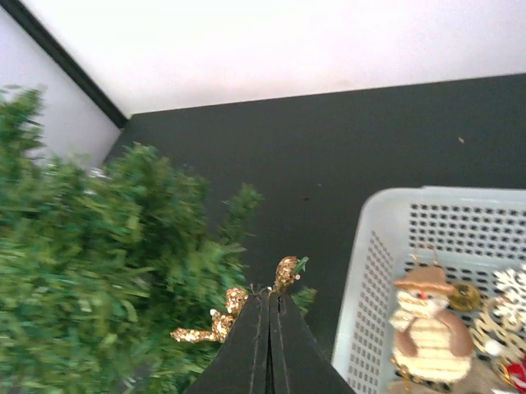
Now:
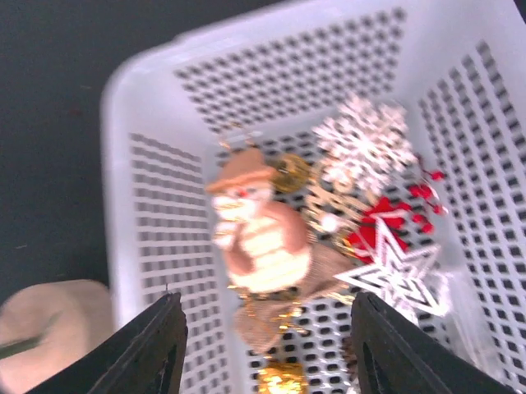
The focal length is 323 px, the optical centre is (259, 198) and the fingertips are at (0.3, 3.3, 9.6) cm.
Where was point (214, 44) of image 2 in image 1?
[446, 197]
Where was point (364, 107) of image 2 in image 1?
out of view
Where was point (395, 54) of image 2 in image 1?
out of view
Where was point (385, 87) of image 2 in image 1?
out of view
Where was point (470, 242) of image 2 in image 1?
out of view
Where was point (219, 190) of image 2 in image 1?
[403, 286]
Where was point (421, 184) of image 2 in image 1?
out of view
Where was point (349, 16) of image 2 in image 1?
out of view
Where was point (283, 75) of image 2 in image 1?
[484, 228]
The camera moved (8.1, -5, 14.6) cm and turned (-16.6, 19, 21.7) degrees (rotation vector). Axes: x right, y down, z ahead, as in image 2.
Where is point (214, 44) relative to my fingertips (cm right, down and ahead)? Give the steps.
In image 1: (446, 197)
Lens distortion: small
Without the rotation = (446, 197) rotated by (16.6, -19, -21.7) degrees = (302, 60)
Shift in x = 302 − 214 = 88 px
Pixels from centre = 302 − 259 = 43 px
Depth = (focal length × move right − pixels from centre × move ahead) ÷ shift = (323 × 8.1 − 43 × 14.6) ÷ 88 = (2616.3 − 627.8) ÷ 88 = 1988.5 ÷ 88 = 22.6 cm
Right of the camera = (x − centre x) × depth ÷ focal length = (214 − 259) × 22.6 ÷ 323 = -3.1 cm
Down from the camera = (y − centre y) × depth ÷ focal length = (44 − 198) × 22.6 ÷ 323 = -10.8 cm
Offset = (right, down, depth) − fingertips = (-3.1, -10.8, 22.6) − (0.3, 3.3, 9.6) = (-3.4, -14.1, 13.0) cm
Would the fingertips close on that exact spot? no
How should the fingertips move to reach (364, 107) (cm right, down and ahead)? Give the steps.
In image 1: out of view, so can't triangulate
Estimated depth ≈ 27.4 cm
Right of the camera = (x − centre x) × depth ÷ focal length = (364 − 259) × 27.4 ÷ 323 = 8.9 cm
Down from the camera = (y − centre y) × depth ÷ focal length = (107 − 198) × 27.4 ÷ 323 = -7.7 cm
Offset = (right, down, depth) − fingertips = (8.9, -7.7, 27.4) − (0.3, 3.3, 9.6) = (8.6, -11.0, 17.8) cm
Would the fingertips close on that exact spot? no
